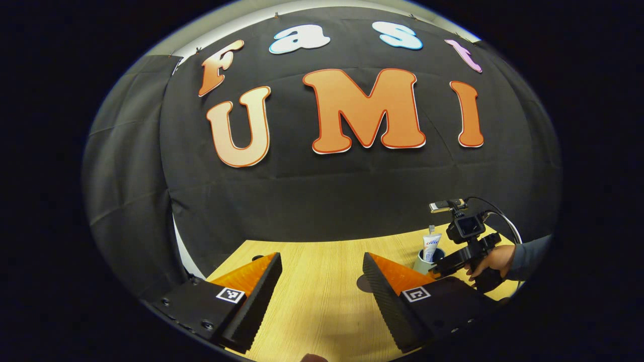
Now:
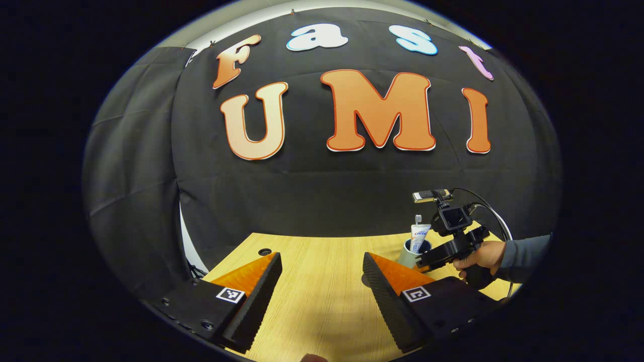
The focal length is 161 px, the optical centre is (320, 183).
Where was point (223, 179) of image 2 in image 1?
[213, 187]
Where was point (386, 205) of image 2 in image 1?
[379, 206]
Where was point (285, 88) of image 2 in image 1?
[267, 92]
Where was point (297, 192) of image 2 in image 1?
[286, 197]
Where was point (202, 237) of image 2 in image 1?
[197, 245]
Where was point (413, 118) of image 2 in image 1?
[400, 115]
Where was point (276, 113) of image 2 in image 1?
[261, 118]
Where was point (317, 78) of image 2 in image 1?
[299, 79]
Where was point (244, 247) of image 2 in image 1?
[238, 254]
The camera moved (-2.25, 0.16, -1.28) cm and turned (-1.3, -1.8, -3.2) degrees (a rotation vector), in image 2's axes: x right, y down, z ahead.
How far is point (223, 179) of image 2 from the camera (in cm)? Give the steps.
In image 1: (213, 187)
Lens distortion: too large to triangulate
Depth ≈ 62.2 cm
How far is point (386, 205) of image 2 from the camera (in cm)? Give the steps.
In image 1: (379, 206)
Lens distortion: small
Corrected for the turn = (379, 206) rotated by (1.3, 1.8, 3.2) degrees = (383, 206)
Shift in x = 383 − 386 = -3 px, too small to triangulate
Depth ≈ 57.5 cm
